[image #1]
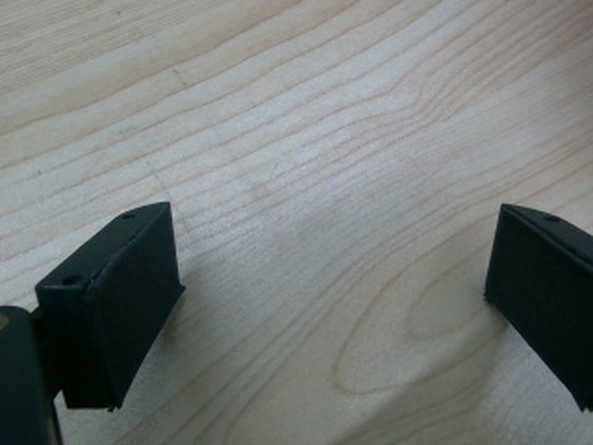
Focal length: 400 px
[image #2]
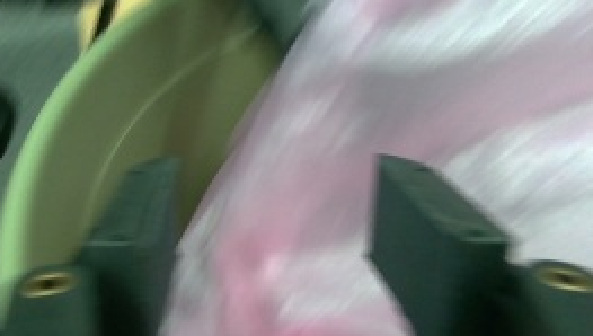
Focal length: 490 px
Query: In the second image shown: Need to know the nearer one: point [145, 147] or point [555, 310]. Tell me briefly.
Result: Going with point [555, 310].
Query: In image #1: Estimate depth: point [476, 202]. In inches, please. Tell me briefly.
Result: Maybe 4.5 in.
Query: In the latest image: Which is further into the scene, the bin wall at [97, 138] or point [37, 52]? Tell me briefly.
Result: Farther: point [37, 52]
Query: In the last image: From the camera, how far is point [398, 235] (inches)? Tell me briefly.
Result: Close to 3.7 in.
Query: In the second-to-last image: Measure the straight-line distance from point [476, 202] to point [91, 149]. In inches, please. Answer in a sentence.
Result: They're about 4.5 in apart.
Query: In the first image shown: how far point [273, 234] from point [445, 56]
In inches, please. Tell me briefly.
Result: Around 3.5 in, point to point.
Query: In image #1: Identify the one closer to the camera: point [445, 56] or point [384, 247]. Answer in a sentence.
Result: It's point [384, 247].
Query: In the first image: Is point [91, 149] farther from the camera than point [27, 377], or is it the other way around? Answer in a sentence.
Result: Point [91, 149], it's more distant.
